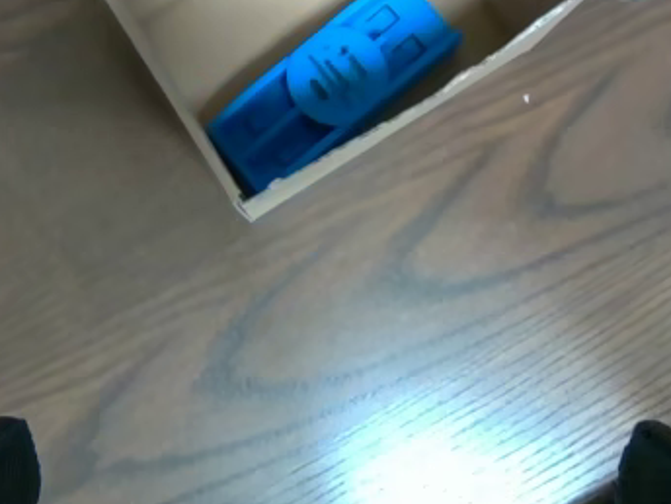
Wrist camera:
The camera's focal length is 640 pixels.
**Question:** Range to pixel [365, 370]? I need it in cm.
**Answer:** 35.9

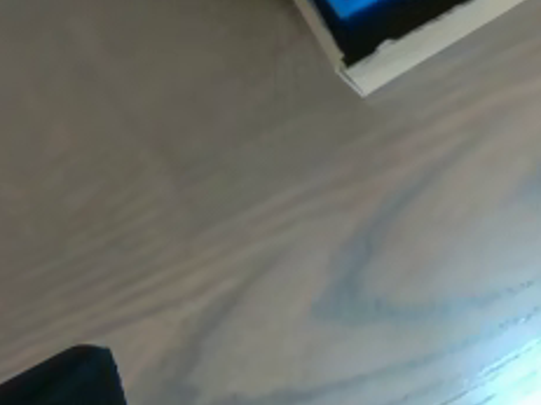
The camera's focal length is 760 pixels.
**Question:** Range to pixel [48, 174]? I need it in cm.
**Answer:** 38.9

